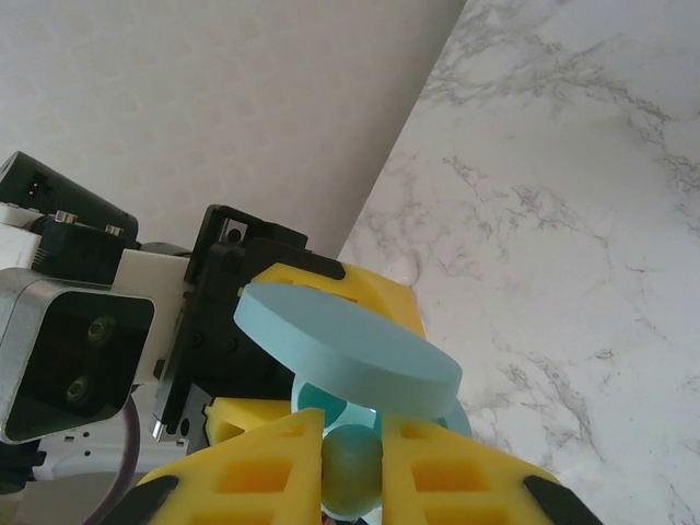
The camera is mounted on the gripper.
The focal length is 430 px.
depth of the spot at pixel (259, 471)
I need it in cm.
7.1

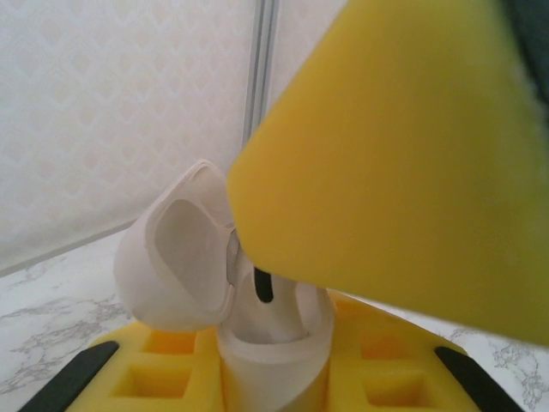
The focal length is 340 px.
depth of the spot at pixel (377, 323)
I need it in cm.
7.4

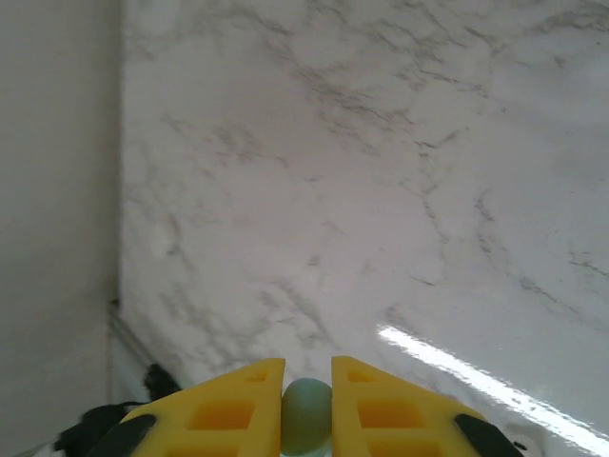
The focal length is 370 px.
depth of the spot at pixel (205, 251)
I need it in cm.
46.4

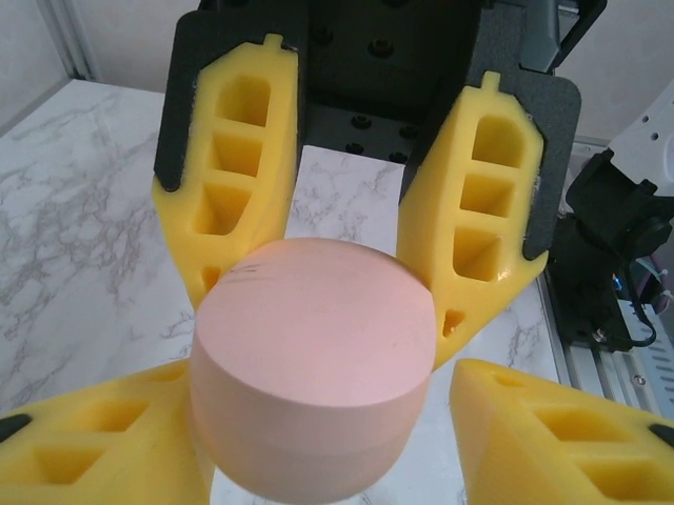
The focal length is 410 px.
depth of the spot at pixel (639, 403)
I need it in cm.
38.1

